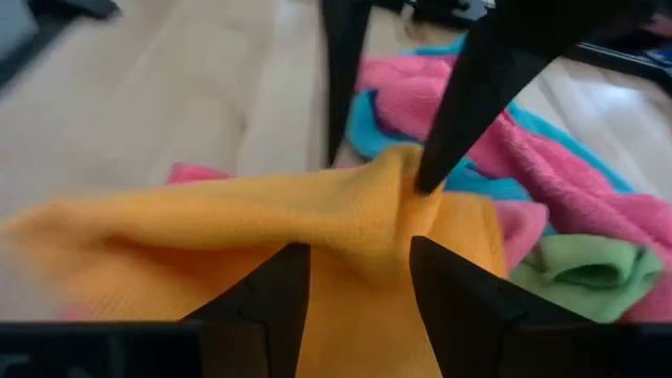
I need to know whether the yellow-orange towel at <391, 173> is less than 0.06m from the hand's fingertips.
Yes
